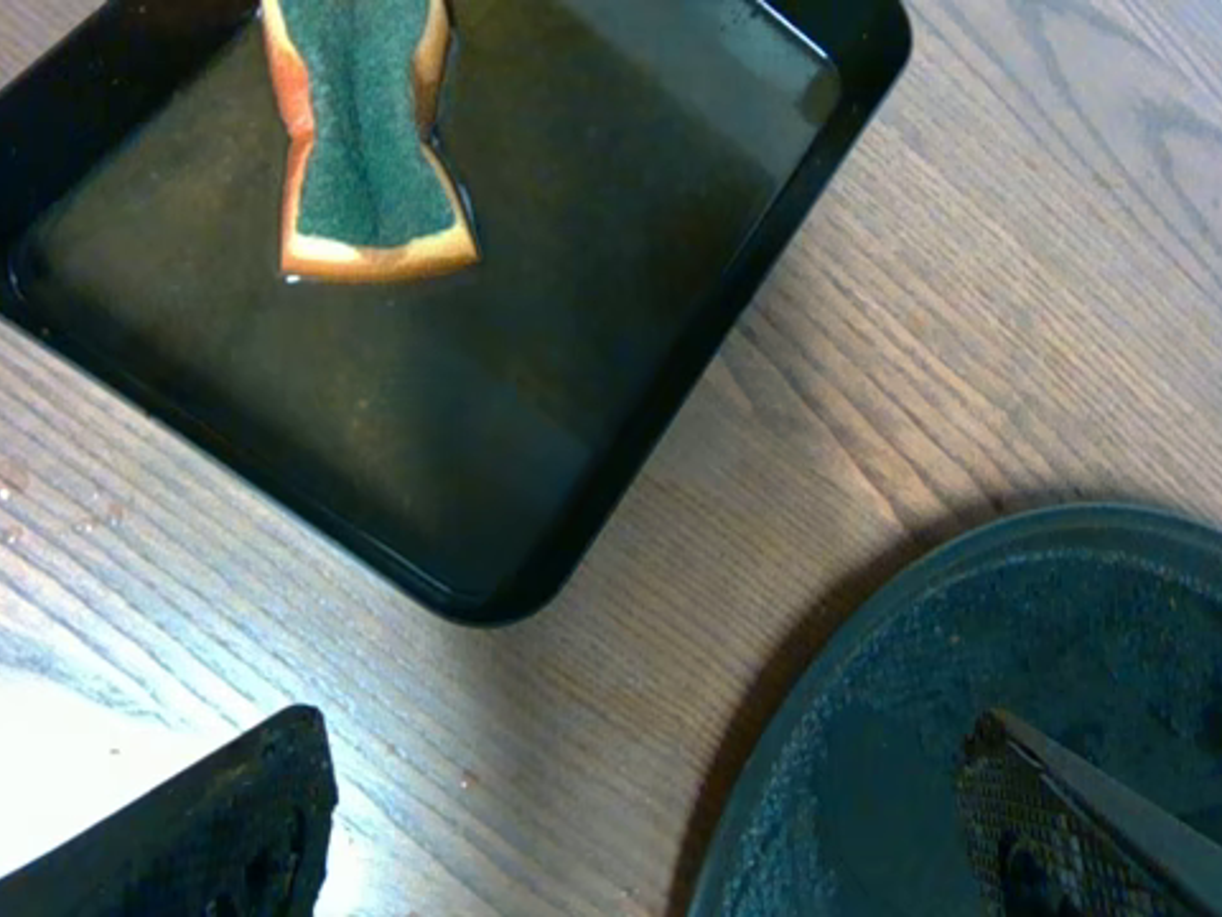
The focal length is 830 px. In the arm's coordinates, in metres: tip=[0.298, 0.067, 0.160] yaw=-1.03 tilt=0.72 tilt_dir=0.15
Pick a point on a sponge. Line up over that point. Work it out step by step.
Sponge: pixel (362, 154)
Spot straight below the gripper: (464, 673)
Offset right in the image ~ -0.042 m
Offset up in the image ~ 0.148 m
Image right, in the arm's axes = (cos(yaw), sin(yaw)) = (cos(-1.03), sin(-1.03)) = (0.515, -0.857)
Image up, in the arm's axes = (-sin(yaw), cos(yaw)) = (0.857, 0.515)
Move = offset right * image right + offset up * image up = -0.042 * (0.515, -0.857) + 0.148 * (0.857, 0.515) = (0.105, 0.112) m
Goal = tip + move = (0.298, 0.067) + (0.105, 0.112) = (0.403, 0.179) m
Distance to move = sqrt(0.105**2 + 0.112**2) = 0.154 m
Lined up already (within 0.02 m)? 0.154 >= 0.02, so no
